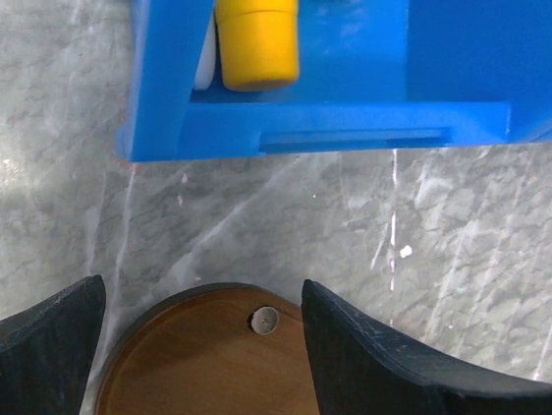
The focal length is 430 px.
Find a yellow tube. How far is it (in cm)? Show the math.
Pixel: (255, 22)
Endpoints: (220, 46), (296, 44)
Size in the image = sqrt((296 - 220)^2 + (46 - 44)^2) = 76 px
Real size ≈ 2.8 cm
Depth = focal length * real size / size in the image = 430 * 2.8 / 76 = 15.8 cm
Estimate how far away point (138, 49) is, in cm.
8.4
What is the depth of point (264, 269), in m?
0.197
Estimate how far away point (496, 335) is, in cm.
25.9
